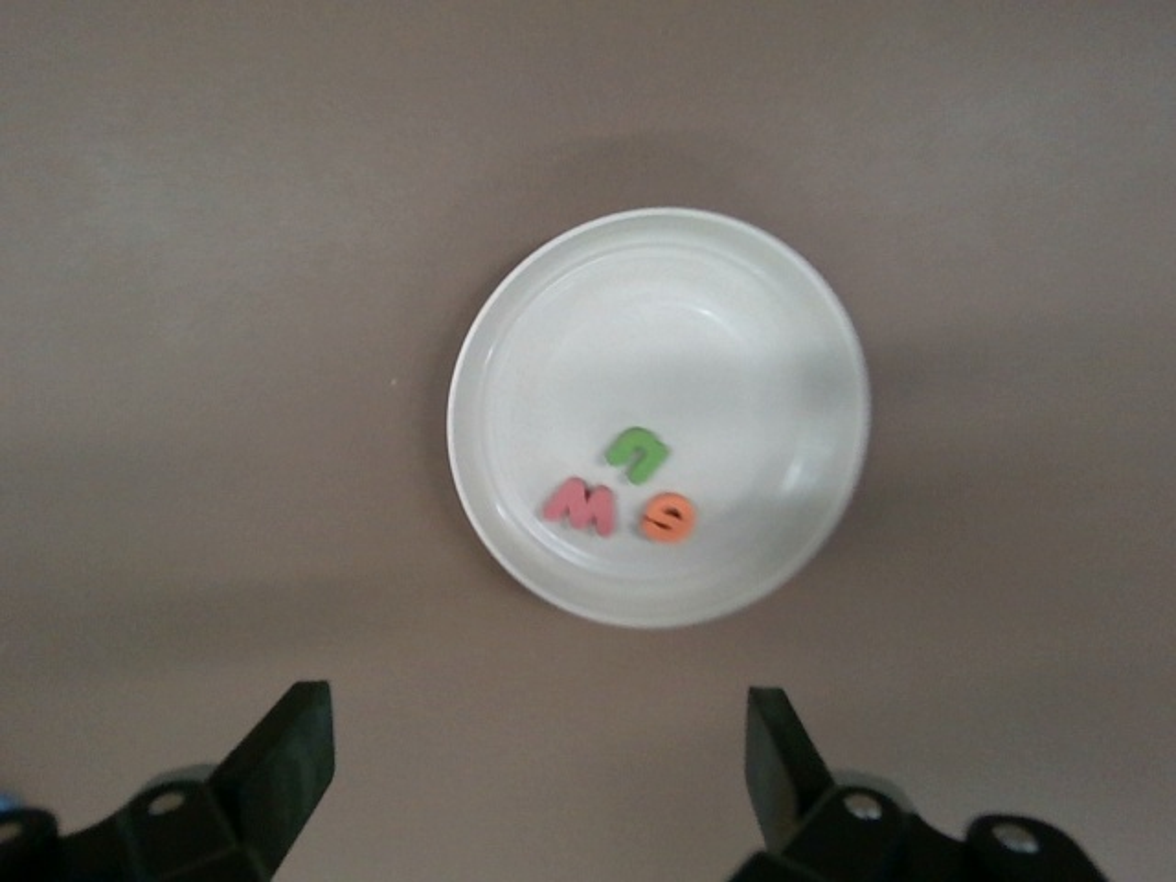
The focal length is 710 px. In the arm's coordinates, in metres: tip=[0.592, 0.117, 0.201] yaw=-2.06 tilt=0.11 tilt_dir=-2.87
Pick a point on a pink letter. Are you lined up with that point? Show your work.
Pink letter: pixel (585, 506)
Spot straight below the gripper: (537, 489)
Error right in the picture ~ 0.023 m
Error up in the picture ~ -0.008 m
Picture right, in the arm's axes = (cos(yaw), sin(yaw)) = (cos(-2.06), sin(-2.06)) = (-0.470, -0.883)
Picture up, in the arm's axes = (-sin(yaw), cos(yaw)) = (0.883, -0.470)
Move = error right * picture right + error up * picture up = 0.023 * (-0.470, -0.883) + (-0.008) * (0.883, -0.470) = (-0.018, -0.017) m
Target = tip + move = (0.592, 0.117) + (-0.018, -0.017) = (0.574, 0.100) m
Distance to move = sqrt((-0.018)**2 + (-0.017)**2) = 0.025 m
Lined up (within 0.02 m)? 0.025 >= 0.02, so no
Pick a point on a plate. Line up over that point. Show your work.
Plate: pixel (671, 322)
Spot straight below the gripper: (537, 489)
Error right in the picture ~ 0.065 m
Error up in the picture ~ 0.081 m
Picture right, in the arm's axes = (cos(yaw), sin(yaw)) = (cos(-2.06), sin(-2.06)) = (-0.470, -0.883)
Picture up, in the arm's axes = (-sin(yaw), cos(yaw)) = (0.883, -0.470)
Move = error right * picture right + error up * picture up = 0.065 * (-0.470, -0.883) + 0.081 * (0.883, -0.470) = (0.041, -0.095) m
Target = tip + move = (0.592, 0.117) + (0.041, -0.095) = (0.633, 0.022) m
Distance to move = sqrt(0.041**2 + (-0.095)**2) = 0.103 m
Lined up to begin with (within 0.02 m)? 0.103 >= 0.02, so no
